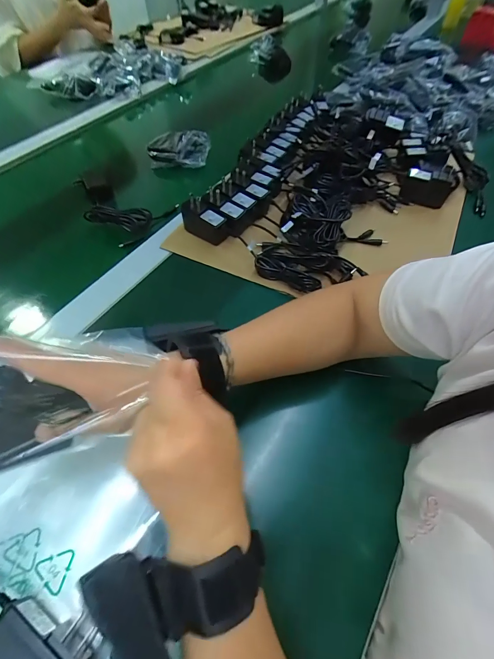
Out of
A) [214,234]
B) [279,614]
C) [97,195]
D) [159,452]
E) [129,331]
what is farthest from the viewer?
[97,195]

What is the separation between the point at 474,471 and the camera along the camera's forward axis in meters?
0.195

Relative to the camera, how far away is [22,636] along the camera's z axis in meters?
0.223

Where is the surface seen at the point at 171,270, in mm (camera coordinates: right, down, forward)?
(-113, -89, 483)

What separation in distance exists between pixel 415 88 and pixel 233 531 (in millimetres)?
825

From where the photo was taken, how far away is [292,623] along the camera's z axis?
0.815 feet

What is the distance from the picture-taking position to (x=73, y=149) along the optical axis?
1.259 meters

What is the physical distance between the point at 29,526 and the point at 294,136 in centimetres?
66.7

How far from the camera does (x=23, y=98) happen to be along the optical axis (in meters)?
1.088

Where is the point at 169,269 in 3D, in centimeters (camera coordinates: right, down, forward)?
(-11.6, -9.0, 48.3)

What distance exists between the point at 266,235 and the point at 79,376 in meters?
0.335

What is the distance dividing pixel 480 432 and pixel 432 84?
77.6cm

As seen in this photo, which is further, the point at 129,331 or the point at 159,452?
the point at 129,331

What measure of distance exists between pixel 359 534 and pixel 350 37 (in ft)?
4.139

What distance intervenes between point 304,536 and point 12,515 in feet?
0.847

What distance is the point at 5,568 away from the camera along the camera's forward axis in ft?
0.865

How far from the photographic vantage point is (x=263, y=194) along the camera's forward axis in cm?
49.5

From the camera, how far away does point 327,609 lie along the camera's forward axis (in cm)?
25.6

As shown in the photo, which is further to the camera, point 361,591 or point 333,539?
point 333,539

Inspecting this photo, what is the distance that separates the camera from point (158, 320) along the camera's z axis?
545mm

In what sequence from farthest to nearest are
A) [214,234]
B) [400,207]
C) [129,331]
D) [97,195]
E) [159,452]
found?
1. [97,195]
2. [400,207]
3. [214,234]
4. [129,331]
5. [159,452]

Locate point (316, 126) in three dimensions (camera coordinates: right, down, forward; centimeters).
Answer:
(12.7, -37.3, 59.3)

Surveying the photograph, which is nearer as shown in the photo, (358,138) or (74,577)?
(74,577)
